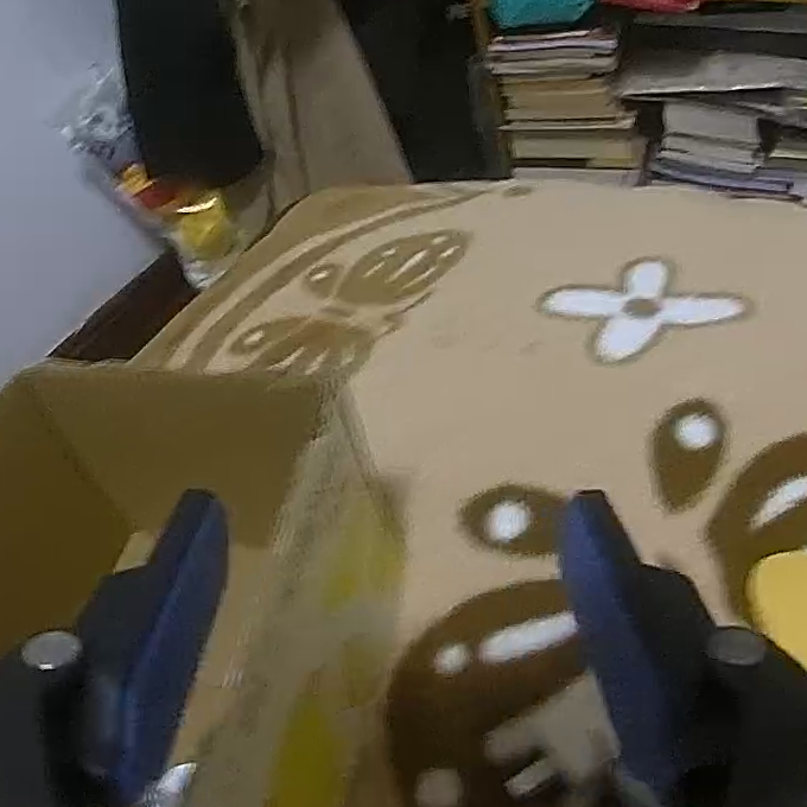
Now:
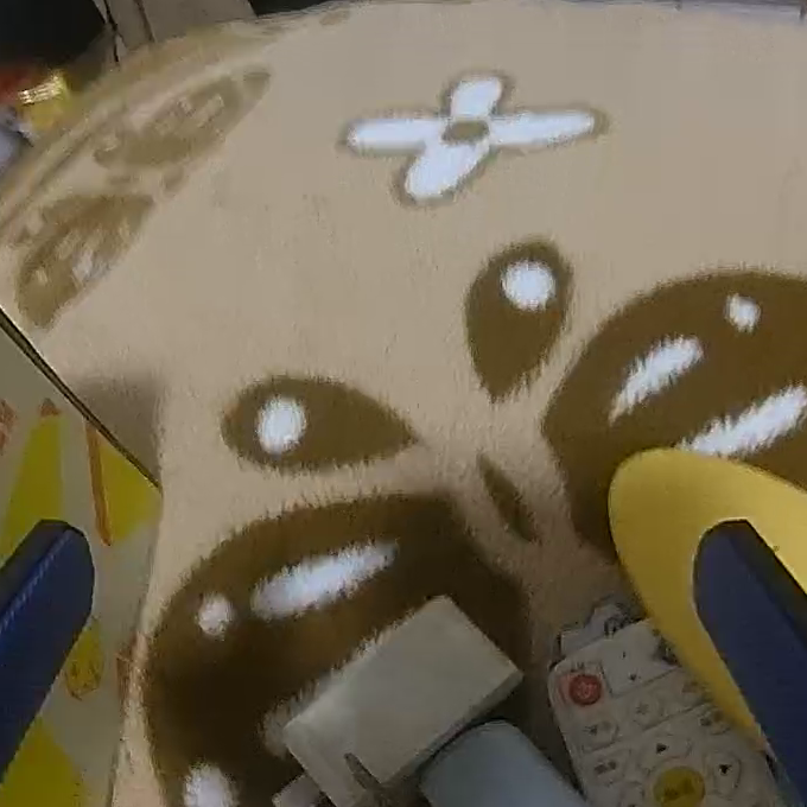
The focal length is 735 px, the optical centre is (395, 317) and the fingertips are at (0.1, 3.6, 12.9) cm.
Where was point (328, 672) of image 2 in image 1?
[541, 701]
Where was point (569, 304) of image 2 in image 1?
[725, 447]
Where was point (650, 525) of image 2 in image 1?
[782, 602]
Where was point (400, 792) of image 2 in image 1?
[590, 792]
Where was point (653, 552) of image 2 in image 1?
[784, 621]
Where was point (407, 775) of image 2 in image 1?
[597, 779]
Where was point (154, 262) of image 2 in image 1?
[386, 386]
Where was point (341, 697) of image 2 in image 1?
[548, 721]
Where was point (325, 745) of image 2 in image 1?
[533, 757]
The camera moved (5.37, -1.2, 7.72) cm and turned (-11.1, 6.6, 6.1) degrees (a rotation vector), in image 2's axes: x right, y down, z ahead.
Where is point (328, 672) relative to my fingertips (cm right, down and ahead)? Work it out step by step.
In image 1: (541, 701)
Lens distortion: too large to triangulate
Depth ≈ 18.0 cm
Right of the camera ≈ -1.8 cm
Down from the camera ≈ 9.5 cm
Offset = (right, down, depth) - fingertips = (-1.8, 9.5, 18.0) - (0.1, 3.6, 12.9) = (-1.9, 5.9, 5.1) cm
Between the fingers? no
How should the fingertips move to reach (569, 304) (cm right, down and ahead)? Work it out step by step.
In image 1: (725, 447)
Lens distortion: too large to triangulate
Depth ≈ 23.5 cm
Right of the camera = (x - centre x) × depth / focal length = (569 - 395) × 23.5 / 735 = 5.6 cm
Down from the camera = (y - centre y) × depth / focal length = (304 - 317) × 23.5 / 735 = -0.4 cm
Offset = (right, down, depth) - fingertips = (5.6, -0.4, 23.5) - (0.1, 3.6, 12.9) = (5.5, -4.0, 10.6) cm
Between the fingers? no
